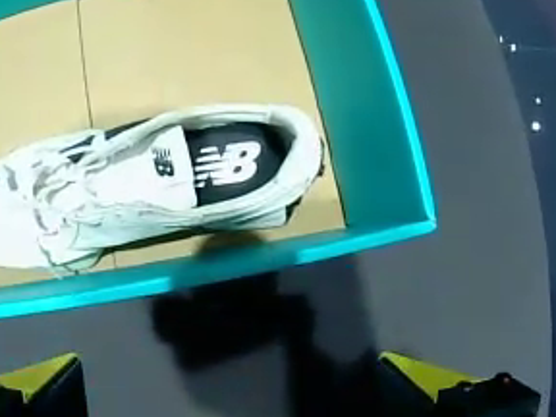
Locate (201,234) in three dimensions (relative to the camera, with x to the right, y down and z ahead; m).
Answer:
(-0.066, 0.022, 0.349)

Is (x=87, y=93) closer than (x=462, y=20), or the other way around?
(x=87, y=93)

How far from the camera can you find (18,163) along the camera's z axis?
26.6 centimetres

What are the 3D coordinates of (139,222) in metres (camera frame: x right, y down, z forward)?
(-0.083, 0.009, 0.238)

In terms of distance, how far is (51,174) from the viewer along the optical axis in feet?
0.82

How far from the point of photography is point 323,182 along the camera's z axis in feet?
1.22

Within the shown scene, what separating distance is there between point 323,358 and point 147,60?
1.058 ft

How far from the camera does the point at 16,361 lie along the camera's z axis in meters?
0.30

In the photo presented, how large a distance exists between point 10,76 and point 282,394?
402 millimetres

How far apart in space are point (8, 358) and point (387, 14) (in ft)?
1.75

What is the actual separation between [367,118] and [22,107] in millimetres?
304

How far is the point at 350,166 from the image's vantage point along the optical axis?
0.34 metres

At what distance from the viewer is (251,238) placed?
1.153 feet

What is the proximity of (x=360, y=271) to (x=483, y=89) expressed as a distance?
272 millimetres

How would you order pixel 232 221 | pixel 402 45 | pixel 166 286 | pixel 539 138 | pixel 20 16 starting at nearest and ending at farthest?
pixel 166 286 < pixel 232 221 < pixel 20 16 < pixel 402 45 < pixel 539 138

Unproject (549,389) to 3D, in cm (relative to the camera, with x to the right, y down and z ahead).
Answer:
(38.1, 24.1, 43.3)

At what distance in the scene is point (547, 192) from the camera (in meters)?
0.45

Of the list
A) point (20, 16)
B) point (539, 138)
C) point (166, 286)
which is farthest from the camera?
point (539, 138)

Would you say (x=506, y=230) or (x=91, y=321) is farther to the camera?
(x=506, y=230)

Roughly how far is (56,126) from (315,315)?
0.964ft

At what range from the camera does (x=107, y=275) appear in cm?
26.8

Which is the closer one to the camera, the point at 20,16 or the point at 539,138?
the point at 20,16

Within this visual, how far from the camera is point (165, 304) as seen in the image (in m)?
0.34
